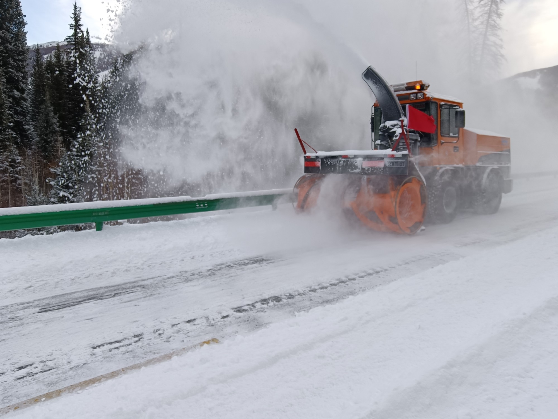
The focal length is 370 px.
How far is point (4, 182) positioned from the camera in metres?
32.7

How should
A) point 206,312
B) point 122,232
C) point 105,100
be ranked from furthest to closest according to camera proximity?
1. point 105,100
2. point 122,232
3. point 206,312

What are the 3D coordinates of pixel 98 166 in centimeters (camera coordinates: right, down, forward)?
(-1303, -312, 2662)

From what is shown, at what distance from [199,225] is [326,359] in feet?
17.4

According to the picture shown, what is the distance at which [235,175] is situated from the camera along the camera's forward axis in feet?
44.8

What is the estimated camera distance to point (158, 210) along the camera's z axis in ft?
23.7

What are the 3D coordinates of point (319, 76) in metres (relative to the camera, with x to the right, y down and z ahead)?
(1.24, -4.02, 11.18)

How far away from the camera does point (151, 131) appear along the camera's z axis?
11.3m

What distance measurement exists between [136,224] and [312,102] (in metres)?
7.81

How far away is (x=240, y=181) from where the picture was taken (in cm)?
1518

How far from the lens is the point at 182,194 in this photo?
739 inches

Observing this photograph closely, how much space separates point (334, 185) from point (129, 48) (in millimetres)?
5706

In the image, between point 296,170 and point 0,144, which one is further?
point 0,144

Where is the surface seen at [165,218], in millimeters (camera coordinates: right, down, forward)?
(-5605, 462, 18188)

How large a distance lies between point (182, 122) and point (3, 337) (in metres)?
8.43

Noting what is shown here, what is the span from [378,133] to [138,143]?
7785mm

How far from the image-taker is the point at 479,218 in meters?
9.05

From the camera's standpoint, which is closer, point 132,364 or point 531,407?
point 531,407

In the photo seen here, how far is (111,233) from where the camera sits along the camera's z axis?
6.55 metres

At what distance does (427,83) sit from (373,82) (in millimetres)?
1593

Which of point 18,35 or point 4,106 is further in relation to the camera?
point 18,35

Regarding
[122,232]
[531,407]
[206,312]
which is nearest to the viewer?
[531,407]

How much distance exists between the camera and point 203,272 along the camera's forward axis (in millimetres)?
4719
